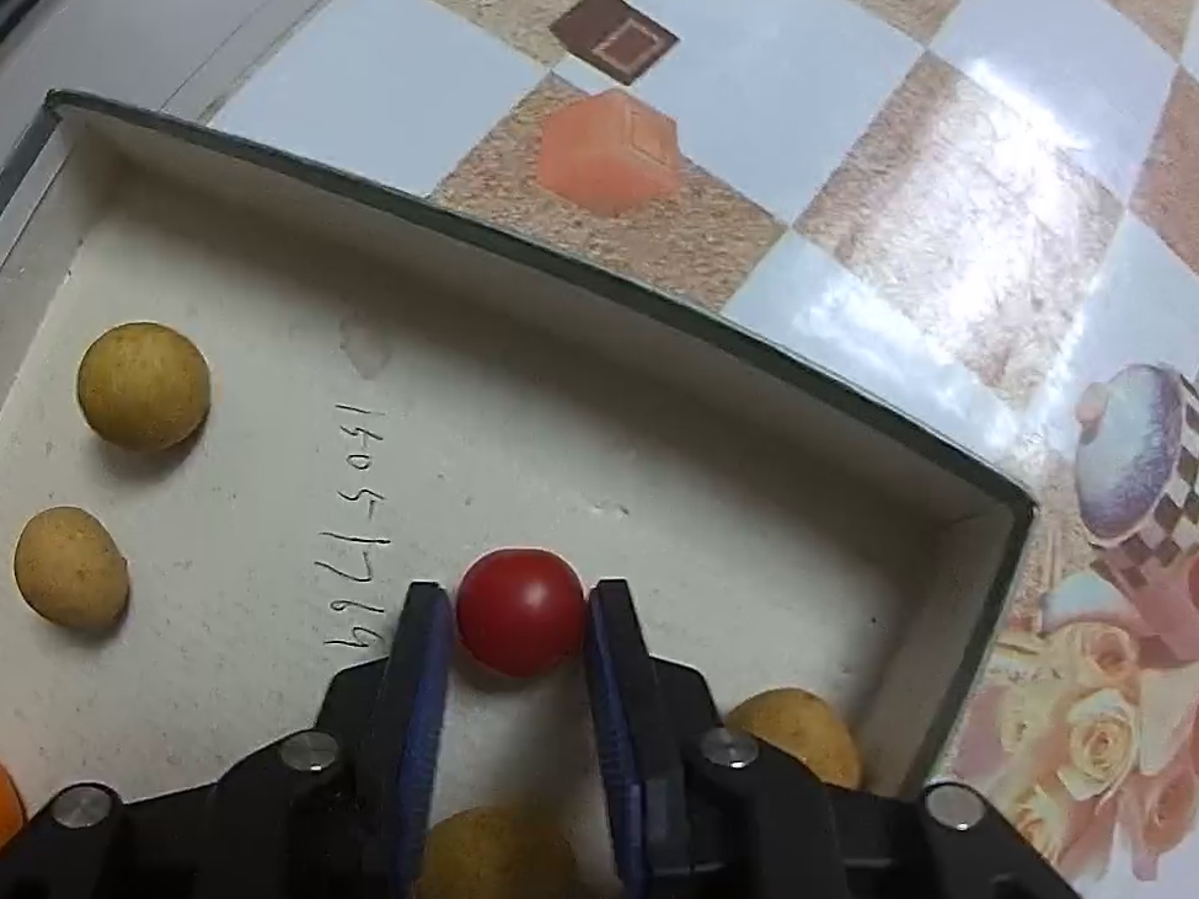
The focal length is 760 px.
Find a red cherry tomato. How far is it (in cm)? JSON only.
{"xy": [520, 600], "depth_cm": 11.3}
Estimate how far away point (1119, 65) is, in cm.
13.8
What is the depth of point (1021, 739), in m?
0.114
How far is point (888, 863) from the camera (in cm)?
6.3
